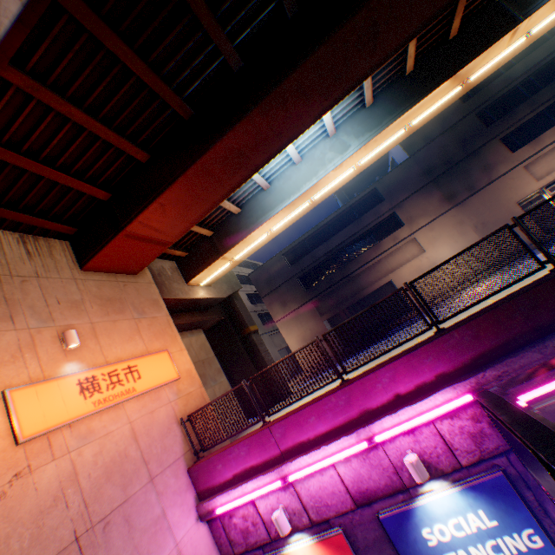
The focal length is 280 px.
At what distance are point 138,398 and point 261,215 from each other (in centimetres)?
853

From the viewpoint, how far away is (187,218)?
9281 mm

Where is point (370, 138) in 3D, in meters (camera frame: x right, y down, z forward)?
(3.75, -5.60, 11.16)

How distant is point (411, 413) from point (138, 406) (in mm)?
6984

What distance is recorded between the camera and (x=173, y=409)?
8.59 meters

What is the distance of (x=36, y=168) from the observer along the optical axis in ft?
22.3

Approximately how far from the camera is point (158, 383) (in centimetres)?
858

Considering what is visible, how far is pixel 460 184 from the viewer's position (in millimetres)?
23891

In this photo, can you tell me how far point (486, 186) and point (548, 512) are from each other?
82.3 ft

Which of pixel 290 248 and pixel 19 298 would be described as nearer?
pixel 19 298

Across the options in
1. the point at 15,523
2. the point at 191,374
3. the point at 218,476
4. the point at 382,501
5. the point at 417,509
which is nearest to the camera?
the point at 15,523

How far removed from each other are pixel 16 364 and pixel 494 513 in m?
10.1

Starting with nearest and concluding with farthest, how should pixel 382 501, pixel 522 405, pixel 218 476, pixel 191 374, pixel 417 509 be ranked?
1. pixel 522 405
2. pixel 417 509
3. pixel 382 501
4. pixel 218 476
5. pixel 191 374

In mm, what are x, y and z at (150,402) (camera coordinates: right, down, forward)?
(-3705, 3655, 8094)

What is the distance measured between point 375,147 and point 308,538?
525 inches

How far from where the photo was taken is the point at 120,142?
7223 mm

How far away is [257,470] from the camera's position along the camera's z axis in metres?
7.08

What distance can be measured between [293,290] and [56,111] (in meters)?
23.9

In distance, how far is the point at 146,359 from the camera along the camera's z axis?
875 cm

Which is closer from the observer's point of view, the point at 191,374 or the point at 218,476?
the point at 218,476

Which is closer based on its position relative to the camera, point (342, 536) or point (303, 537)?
point (342, 536)

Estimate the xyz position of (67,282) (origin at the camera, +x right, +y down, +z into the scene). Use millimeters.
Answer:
(-6163, 140, 8133)

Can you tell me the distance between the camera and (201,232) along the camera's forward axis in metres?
12.9
